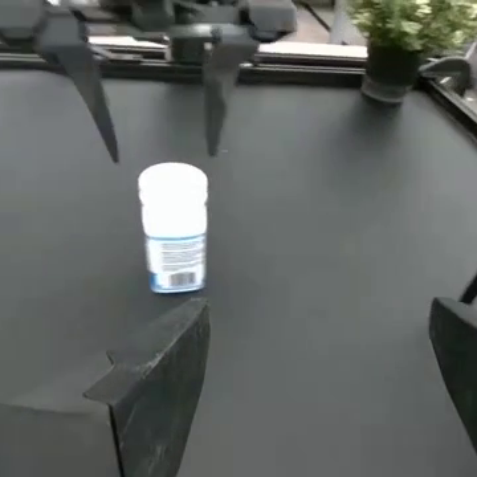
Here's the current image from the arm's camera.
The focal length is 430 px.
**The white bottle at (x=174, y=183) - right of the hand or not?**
no

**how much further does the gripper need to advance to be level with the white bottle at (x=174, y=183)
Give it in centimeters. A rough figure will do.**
17

